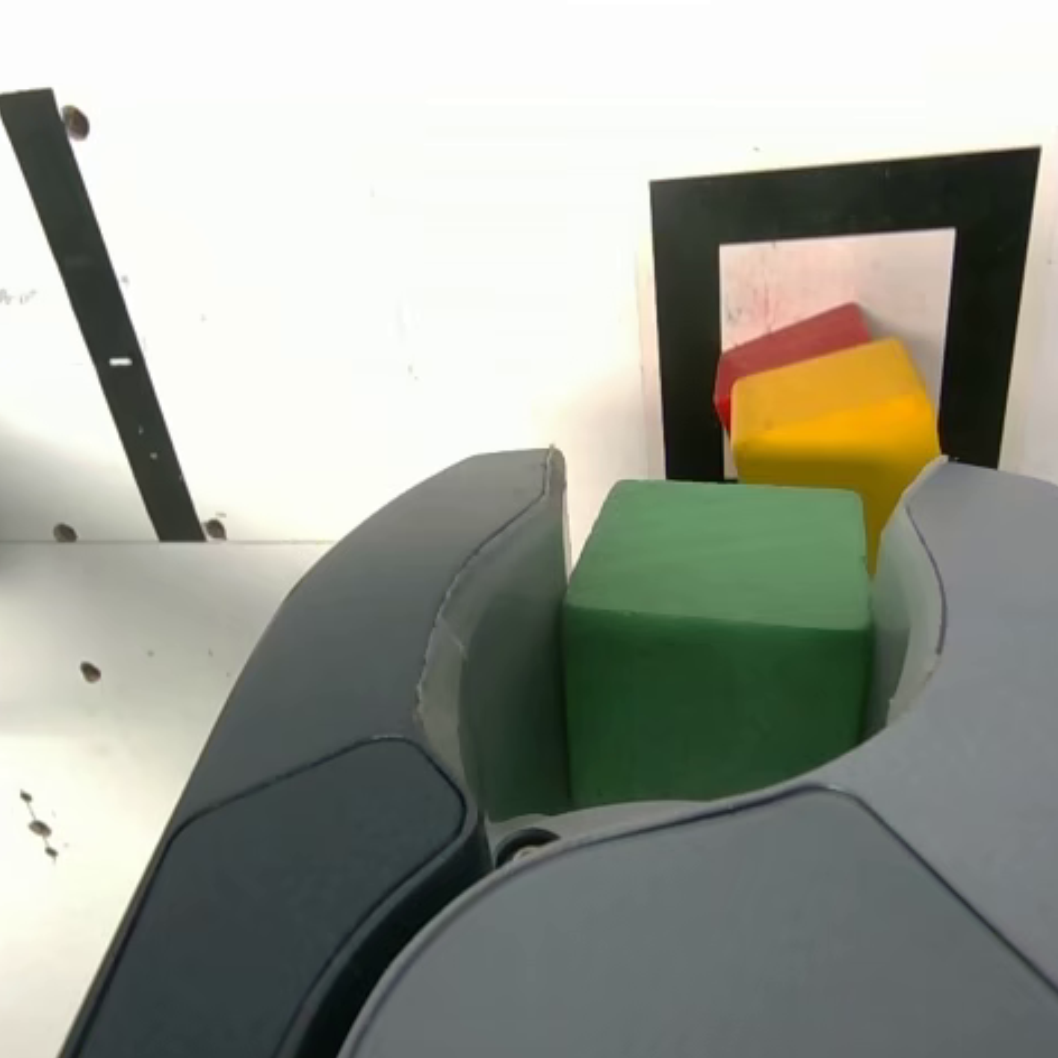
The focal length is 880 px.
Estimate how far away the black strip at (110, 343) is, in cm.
27.5
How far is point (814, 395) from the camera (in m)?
0.188
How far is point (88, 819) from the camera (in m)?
0.413
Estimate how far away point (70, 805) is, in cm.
41.1
